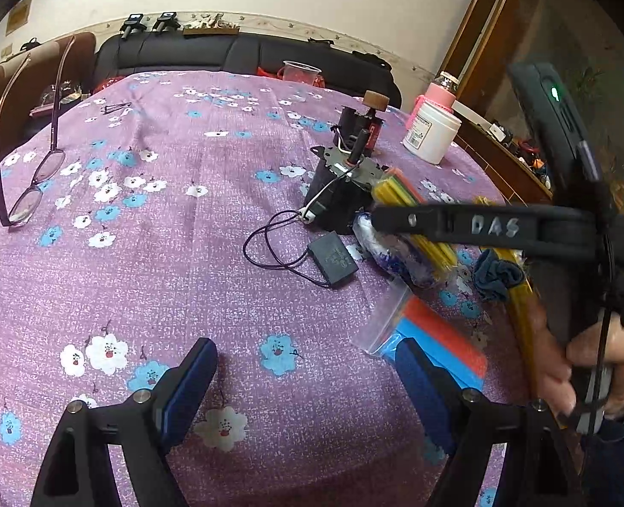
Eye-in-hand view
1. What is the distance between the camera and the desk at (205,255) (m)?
0.165 metres
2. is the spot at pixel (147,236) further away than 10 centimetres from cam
yes
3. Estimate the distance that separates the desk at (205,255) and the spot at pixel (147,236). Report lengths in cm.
4.8 centimetres
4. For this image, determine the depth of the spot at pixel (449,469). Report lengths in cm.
4.0 centimetres
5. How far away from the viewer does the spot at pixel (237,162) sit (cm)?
24.9 centimetres
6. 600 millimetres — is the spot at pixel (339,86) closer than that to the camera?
no
